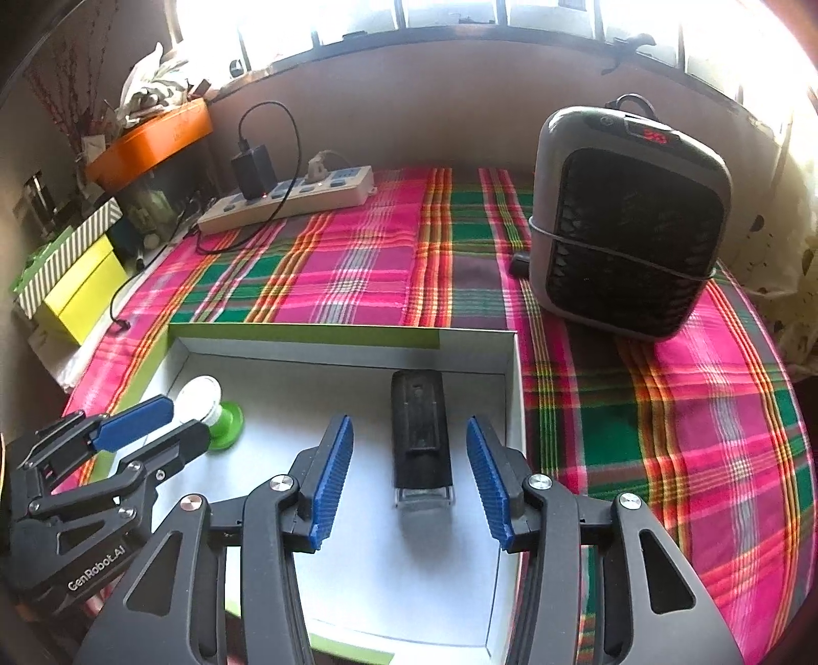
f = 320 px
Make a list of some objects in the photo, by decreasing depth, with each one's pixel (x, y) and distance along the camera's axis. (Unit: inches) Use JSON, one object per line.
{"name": "white plug", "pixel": [317, 171], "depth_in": 13.5}
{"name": "black power adapter", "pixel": [254, 174], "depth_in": 12.7}
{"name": "black plastic device", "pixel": [254, 173], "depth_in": 12.7}
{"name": "white power strip", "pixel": [349, 187], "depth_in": 12.4}
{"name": "black plastic device", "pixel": [519, 266], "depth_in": 8.6}
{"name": "black plastic device", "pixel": [423, 470], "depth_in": 4.7}
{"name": "gray portable heater", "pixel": [630, 212], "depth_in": 4.5}
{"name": "white cardboard box", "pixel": [388, 584], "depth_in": 4.2}

